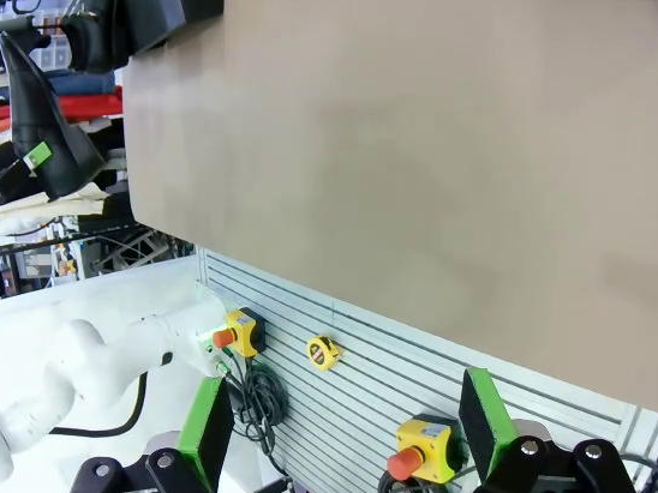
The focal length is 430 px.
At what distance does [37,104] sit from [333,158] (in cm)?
42.4

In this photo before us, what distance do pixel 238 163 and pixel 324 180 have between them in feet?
0.596

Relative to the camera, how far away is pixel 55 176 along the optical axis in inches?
20.81

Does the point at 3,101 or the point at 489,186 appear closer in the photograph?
the point at 489,186

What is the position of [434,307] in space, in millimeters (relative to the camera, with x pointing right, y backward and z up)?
(97, -391, -56)

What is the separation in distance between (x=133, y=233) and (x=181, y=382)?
1848 millimetres

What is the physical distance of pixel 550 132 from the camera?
27.7 centimetres

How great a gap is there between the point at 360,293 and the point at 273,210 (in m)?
0.169

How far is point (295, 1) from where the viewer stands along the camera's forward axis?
44.3cm

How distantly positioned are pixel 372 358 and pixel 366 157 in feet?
1.215

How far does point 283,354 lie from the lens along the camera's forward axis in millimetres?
872

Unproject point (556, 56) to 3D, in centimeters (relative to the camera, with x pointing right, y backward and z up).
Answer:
(16.0, -25.9, 13.5)

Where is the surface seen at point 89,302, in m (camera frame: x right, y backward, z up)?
(-1.111, -1.804, -0.255)

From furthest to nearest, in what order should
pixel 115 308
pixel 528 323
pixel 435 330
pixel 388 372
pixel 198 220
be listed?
pixel 115 308 → pixel 198 220 → pixel 388 372 → pixel 435 330 → pixel 528 323

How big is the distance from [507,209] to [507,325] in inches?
3.79

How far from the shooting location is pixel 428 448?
1.754 feet

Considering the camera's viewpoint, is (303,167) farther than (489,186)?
Yes

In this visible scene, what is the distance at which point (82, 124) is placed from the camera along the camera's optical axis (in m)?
1.617

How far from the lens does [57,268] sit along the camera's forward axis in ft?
10.578

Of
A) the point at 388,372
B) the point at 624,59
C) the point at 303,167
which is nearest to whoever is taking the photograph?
the point at 624,59

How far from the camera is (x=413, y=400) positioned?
62.2 cm

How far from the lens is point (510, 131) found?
0.300 metres

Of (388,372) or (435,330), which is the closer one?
(435,330)
